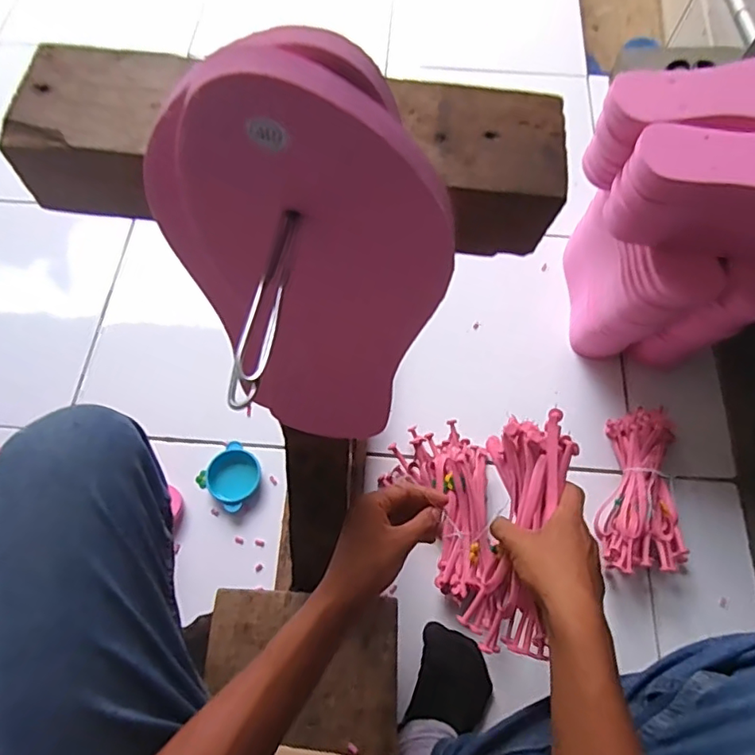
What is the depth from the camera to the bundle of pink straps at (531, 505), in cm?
51.8
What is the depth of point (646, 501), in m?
0.667
